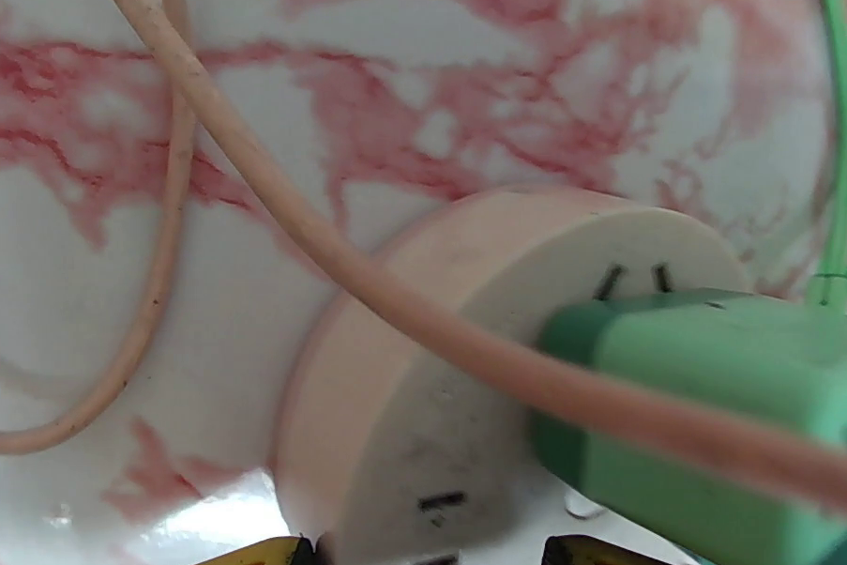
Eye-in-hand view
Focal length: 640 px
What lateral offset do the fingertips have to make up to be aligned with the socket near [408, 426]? 3 mm right, approximately.
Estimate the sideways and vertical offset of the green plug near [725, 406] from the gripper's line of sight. 37 mm right and 39 mm up.
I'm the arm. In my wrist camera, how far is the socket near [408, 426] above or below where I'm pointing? You need 25 mm up.
